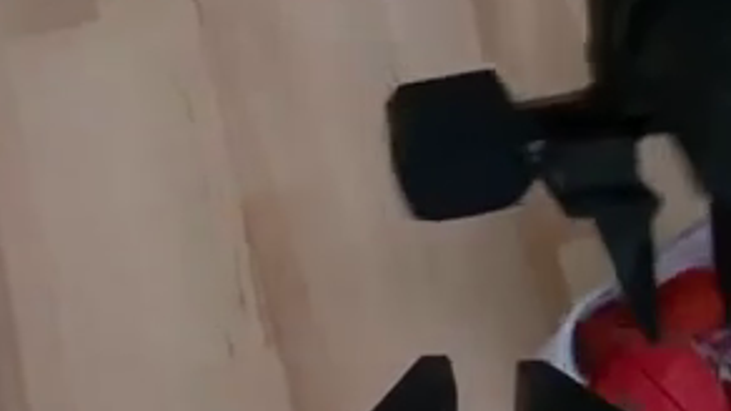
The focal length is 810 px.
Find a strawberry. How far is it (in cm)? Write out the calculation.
Position in the image: (692, 306)
Edges: (692, 269), (692, 337)
Span in pixels = 337 − 269 = 68 px
Actual span ≈ 2.6 cm
Distance from the camera = focal length × actual span / span in pixels = 810 × 2.6 / 68 = 31.0 cm
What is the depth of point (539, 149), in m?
0.241
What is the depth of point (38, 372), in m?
0.361
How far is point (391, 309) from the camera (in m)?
0.379
